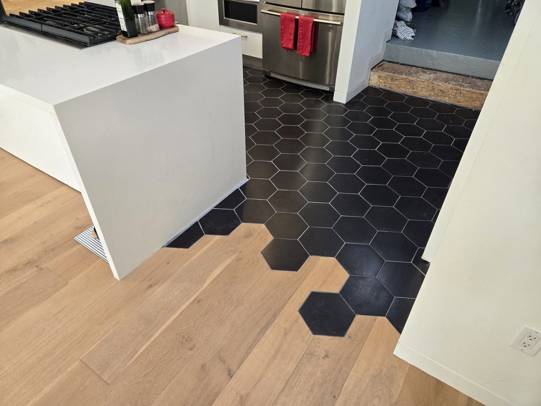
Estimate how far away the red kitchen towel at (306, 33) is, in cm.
318.2
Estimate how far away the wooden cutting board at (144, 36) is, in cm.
179.8
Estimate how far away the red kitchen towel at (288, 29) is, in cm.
326.2
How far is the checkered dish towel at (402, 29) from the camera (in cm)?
373.2
